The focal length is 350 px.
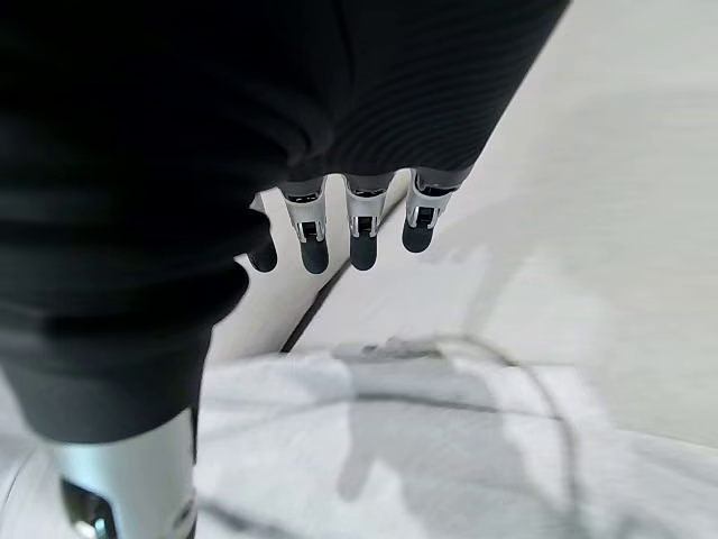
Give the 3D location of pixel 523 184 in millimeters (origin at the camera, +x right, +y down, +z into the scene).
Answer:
(180, -102, 354)

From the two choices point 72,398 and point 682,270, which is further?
point 682,270

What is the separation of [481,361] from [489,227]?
5.91 inches

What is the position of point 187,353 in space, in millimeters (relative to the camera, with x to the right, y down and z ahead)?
(-27, 12, 62)

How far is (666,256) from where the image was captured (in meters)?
0.269

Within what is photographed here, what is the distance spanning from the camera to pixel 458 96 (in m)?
0.063

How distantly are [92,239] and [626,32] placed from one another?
524 mm

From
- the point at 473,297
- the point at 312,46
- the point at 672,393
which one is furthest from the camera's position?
the point at 473,297

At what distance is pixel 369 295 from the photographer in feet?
1.166

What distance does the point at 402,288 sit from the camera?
0.354m

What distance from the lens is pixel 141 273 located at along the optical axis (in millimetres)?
52

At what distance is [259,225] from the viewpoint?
0.220ft

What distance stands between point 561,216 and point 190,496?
1.157ft

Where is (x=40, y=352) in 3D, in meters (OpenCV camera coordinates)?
(-0.043, 0.009, 0.051)

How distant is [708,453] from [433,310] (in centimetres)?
19.1

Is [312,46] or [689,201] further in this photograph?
[689,201]

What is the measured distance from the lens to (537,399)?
9.52 inches

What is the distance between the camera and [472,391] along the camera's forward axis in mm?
255

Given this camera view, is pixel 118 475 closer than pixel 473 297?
Yes

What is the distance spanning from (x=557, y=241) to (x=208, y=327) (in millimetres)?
333

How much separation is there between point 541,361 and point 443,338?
0.229ft

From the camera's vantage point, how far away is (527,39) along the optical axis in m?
0.054

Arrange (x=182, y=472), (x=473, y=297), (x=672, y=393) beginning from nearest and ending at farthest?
1. (x=182, y=472)
2. (x=672, y=393)
3. (x=473, y=297)
